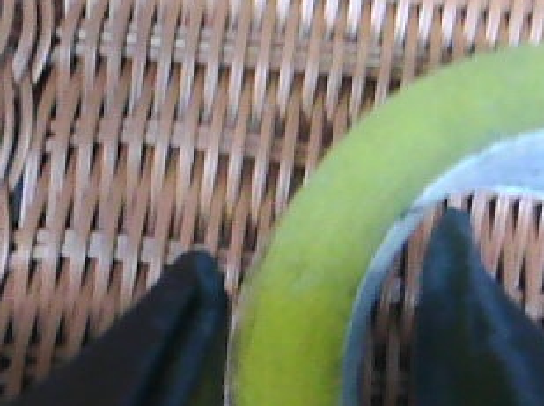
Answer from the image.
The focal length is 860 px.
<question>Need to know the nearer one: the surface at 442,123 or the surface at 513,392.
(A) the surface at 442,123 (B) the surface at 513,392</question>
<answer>(B) the surface at 513,392</answer>
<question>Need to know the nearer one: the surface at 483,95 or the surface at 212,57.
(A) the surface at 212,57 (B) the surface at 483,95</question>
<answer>(B) the surface at 483,95</answer>
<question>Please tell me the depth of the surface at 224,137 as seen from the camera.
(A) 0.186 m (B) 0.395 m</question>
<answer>(A) 0.186 m</answer>
